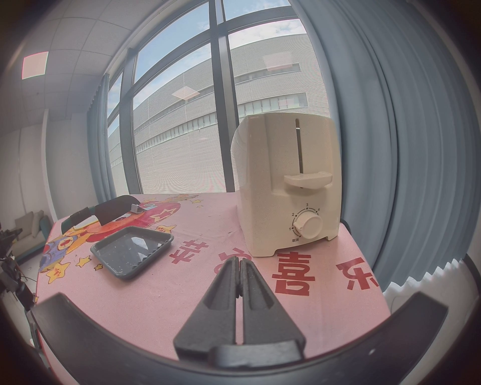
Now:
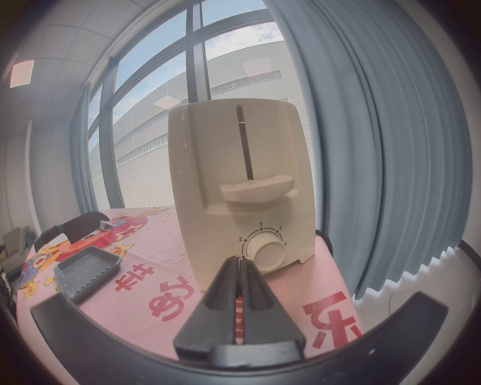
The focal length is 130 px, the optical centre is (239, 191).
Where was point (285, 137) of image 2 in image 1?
[329, 145]
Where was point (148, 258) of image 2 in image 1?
[198, 235]
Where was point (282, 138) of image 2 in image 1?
[327, 145]
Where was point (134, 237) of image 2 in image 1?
[173, 219]
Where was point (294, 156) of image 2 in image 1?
[333, 158]
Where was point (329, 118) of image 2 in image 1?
[351, 120]
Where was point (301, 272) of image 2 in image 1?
[330, 244]
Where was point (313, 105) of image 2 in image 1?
[337, 106]
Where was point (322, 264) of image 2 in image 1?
[345, 241]
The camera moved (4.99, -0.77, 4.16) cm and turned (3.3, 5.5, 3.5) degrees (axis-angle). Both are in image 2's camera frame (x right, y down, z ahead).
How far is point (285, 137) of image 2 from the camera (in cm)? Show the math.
Same point in image 1: (329, 145)
Lens distortion: too large to triangulate
Estimated depth ~ 10.0 cm
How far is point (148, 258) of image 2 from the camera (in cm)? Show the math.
Same point in image 1: (198, 235)
Lens distortion: too large to triangulate
Estimated depth ~ 15.7 cm
